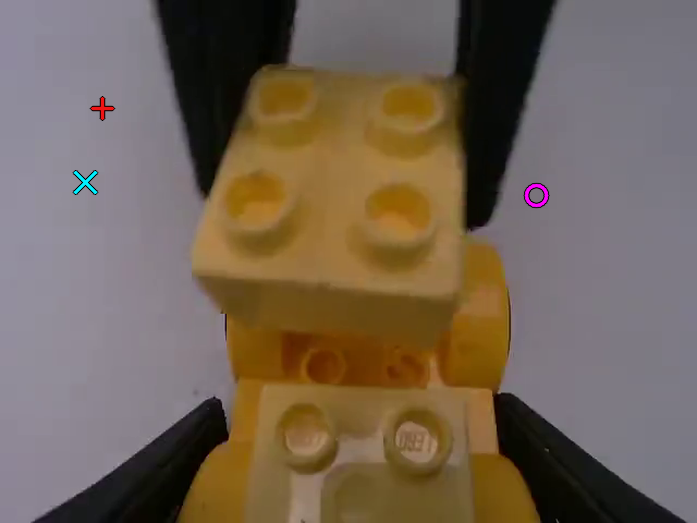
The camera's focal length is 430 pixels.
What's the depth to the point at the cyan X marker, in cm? 13.9
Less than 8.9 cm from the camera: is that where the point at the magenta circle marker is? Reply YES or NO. NO
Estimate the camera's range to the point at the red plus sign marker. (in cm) 15.7
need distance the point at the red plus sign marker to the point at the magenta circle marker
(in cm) 15.9
